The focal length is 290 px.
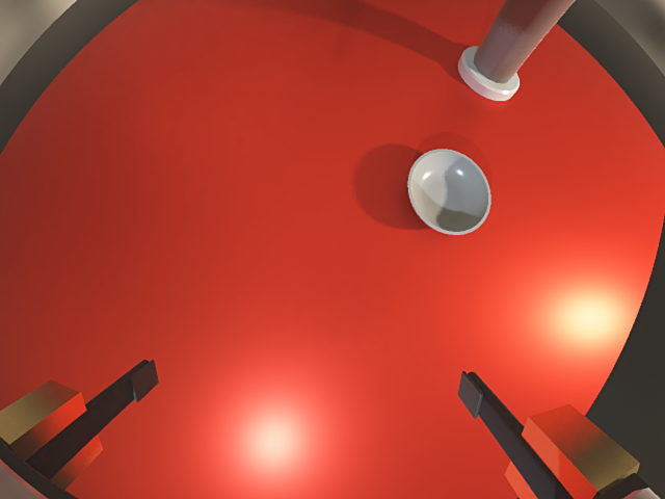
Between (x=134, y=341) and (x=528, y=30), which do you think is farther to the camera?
(x=134, y=341)

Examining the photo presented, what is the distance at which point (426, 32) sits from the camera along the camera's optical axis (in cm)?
33.5

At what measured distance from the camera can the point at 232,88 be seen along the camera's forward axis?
318 millimetres

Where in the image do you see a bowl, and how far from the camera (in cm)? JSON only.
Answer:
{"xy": [449, 191], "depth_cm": 29.0}

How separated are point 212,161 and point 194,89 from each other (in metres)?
0.123

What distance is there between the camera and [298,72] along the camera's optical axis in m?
0.320

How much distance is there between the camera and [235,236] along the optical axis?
28.8cm

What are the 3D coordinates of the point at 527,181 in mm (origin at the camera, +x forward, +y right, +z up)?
(297, 237, 83)

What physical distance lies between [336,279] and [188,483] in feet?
1.014

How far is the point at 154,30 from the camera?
0.347m

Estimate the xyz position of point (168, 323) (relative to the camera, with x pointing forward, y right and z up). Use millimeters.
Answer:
(274, -175, -79)

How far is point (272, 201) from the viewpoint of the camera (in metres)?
0.293

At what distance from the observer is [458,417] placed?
257 mm

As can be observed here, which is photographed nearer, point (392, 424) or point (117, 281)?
point (392, 424)

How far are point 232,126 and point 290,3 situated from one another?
25.2 centimetres

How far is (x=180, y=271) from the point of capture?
0.926 ft

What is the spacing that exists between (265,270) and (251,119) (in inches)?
6.95
